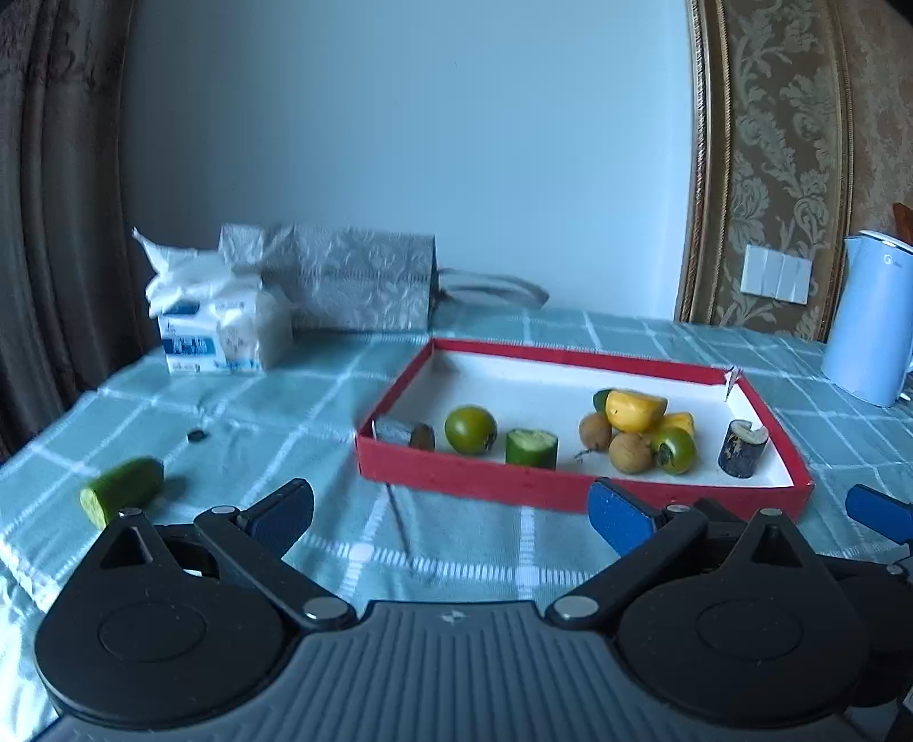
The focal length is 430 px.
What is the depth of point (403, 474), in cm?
25.9
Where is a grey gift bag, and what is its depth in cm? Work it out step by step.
Location: (343, 279)
Endpoints: (381, 330), (384, 231)
Span in the image = sqrt((384 - 381)**2 + (330 - 231)**2) = 99 px
Actual span ~ 11.7 cm
Depth = focal length * actual span / span in the image = 430 * 11.7 / 99 = 50.8 cm
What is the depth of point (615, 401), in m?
0.29
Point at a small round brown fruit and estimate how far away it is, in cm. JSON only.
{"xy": [629, 452], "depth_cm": 26.9}
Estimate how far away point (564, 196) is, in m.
0.70
